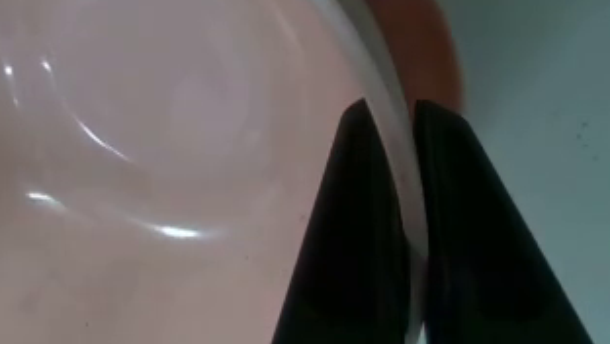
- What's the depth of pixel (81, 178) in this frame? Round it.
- 0.18 m
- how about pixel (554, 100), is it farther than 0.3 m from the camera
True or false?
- false
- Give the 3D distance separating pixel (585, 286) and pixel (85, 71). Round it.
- 0.16 m
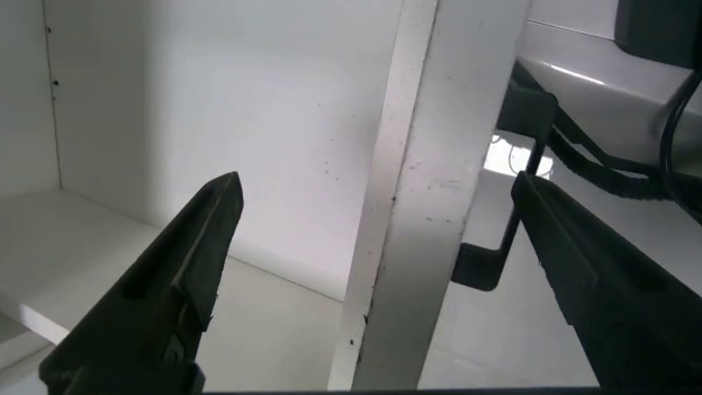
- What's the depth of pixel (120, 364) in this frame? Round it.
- 0.06 m
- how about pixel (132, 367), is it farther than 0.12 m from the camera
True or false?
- false
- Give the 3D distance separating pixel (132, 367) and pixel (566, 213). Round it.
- 0.11 m
